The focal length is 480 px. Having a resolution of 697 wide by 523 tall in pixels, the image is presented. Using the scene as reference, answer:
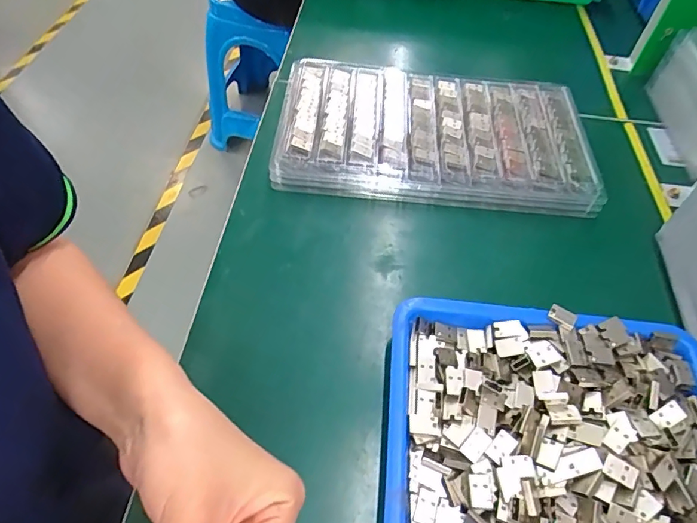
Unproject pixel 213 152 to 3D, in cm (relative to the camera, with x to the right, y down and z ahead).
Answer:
(-45.4, -36.7, 160.0)

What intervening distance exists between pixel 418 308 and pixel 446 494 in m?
0.119

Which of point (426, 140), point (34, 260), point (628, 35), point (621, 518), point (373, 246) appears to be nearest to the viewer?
point (621, 518)

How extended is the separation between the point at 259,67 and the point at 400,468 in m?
1.759

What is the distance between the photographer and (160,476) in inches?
8.10

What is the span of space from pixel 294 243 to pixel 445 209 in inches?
5.54

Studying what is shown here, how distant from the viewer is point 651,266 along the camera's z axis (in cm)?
42.1

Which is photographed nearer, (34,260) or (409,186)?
(34,260)

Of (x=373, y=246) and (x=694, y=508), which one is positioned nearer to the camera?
(x=694, y=508)

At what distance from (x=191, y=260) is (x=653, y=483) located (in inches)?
50.14

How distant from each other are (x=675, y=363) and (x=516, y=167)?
0.657ft

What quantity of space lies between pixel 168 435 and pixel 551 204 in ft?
1.174

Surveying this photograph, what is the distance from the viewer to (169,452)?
0.692 ft

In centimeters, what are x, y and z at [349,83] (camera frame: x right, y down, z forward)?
(0.1, -17.8, 47.5)

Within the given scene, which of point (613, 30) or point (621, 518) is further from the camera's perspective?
point (613, 30)

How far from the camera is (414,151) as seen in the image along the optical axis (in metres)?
0.439

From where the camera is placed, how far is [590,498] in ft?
0.886

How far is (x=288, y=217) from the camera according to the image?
42.1cm

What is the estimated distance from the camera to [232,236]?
0.395 metres

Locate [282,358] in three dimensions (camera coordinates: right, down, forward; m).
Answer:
(-0.047, 0.069, 0.342)

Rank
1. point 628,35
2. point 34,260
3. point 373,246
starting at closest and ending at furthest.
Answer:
1. point 34,260
2. point 373,246
3. point 628,35

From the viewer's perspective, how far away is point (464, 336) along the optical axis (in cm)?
33.9

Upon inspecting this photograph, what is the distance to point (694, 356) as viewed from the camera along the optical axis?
328mm
